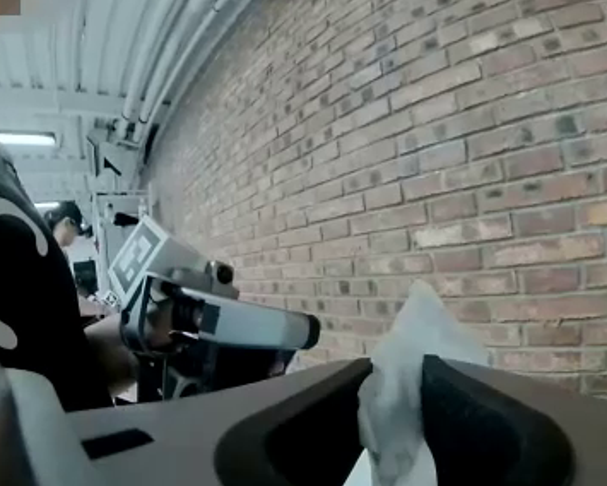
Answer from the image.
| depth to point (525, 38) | 12.1in |
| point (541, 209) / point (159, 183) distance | 123.6in |
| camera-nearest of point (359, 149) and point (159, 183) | Point (359, 149) |
